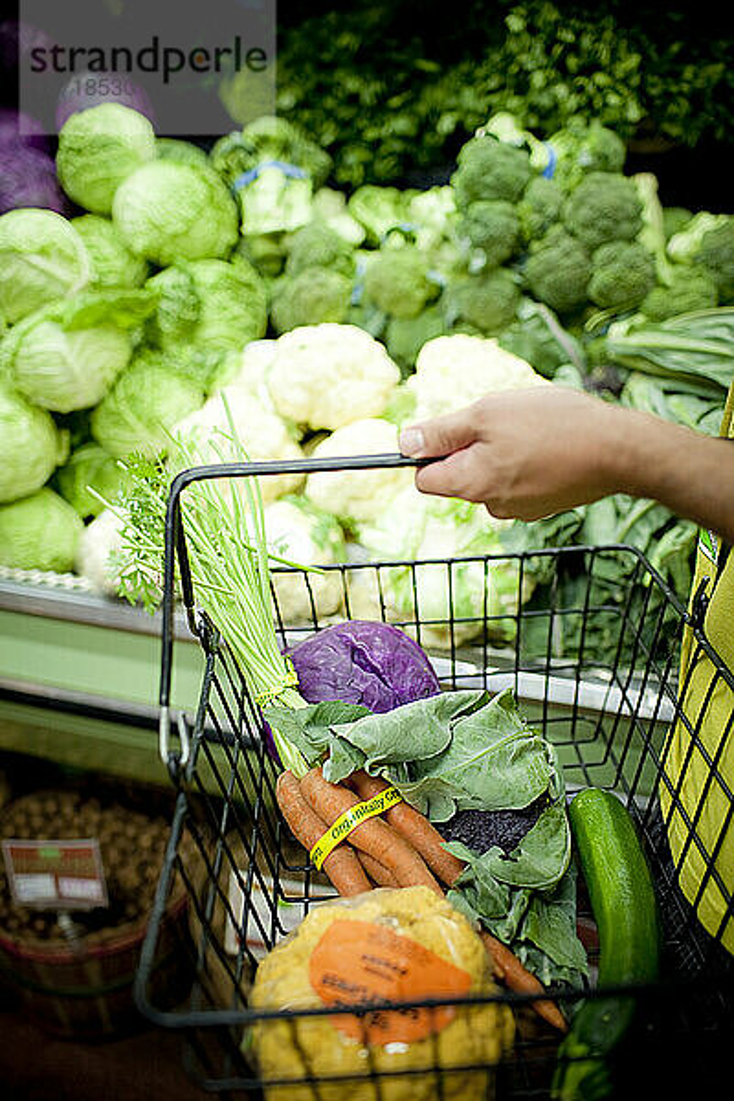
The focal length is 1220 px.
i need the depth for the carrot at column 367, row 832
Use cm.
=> About 81.3 cm from the camera.
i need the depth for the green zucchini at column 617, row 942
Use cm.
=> About 76.4 cm from the camera.
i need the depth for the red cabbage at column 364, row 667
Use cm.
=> About 92.5 cm from the camera.
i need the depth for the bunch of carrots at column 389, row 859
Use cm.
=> About 80.5 cm from the camera.
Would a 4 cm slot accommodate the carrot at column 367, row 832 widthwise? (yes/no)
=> yes
